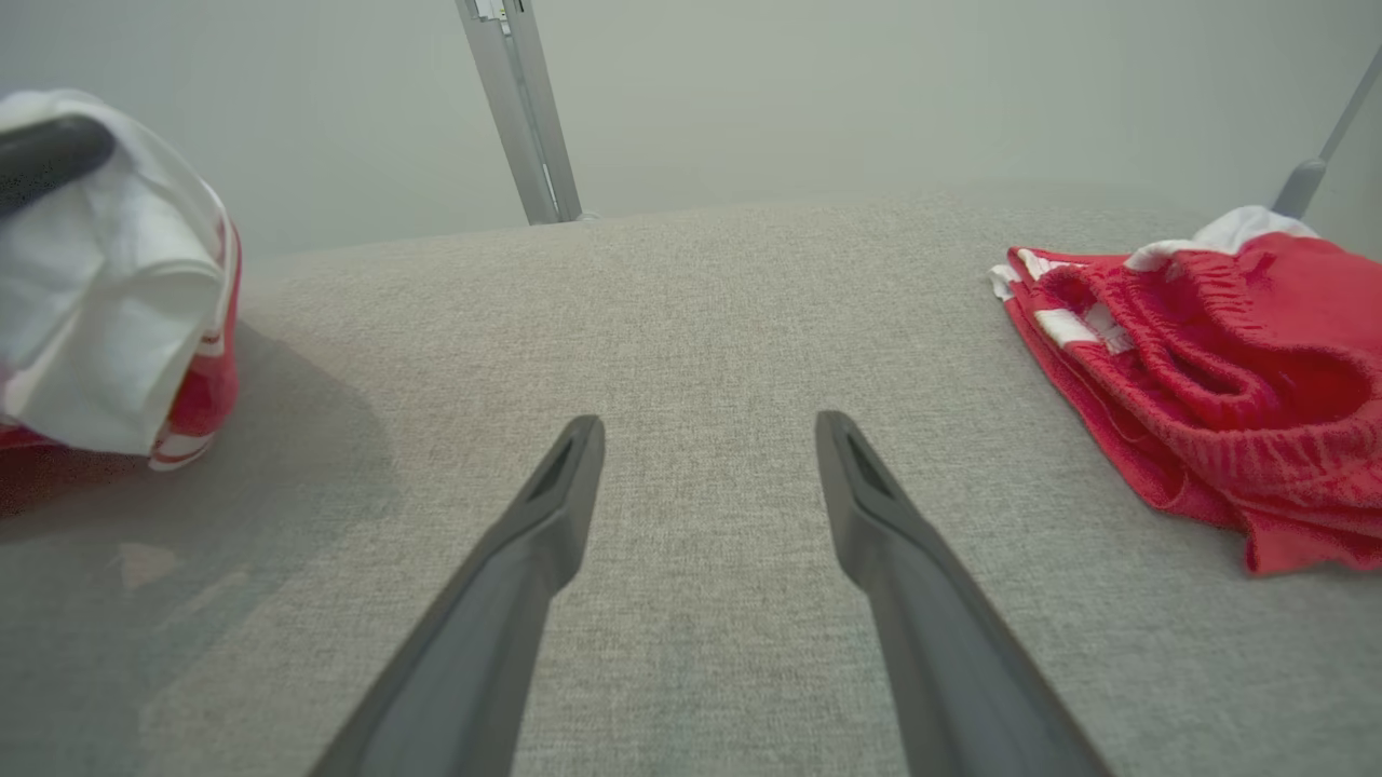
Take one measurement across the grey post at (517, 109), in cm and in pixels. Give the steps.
Physical size ≈ 7.6 cm
Edges: (492, 116), (554, 101)
Apparent size = √((554 − 492)² + (116 − 101)²) = 64 px
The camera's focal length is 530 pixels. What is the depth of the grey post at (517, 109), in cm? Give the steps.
Distance from the camera = focal length × physical size / apparent size = 530 × 7.6 / 64 = 62.9 cm
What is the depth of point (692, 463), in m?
0.18
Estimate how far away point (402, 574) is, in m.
0.16
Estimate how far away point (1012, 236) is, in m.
0.29
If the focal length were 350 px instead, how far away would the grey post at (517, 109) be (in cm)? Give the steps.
Distance from the camera = focal length × physical size / apparent size = 350 × 7.6 / 64 = 41.6 cm
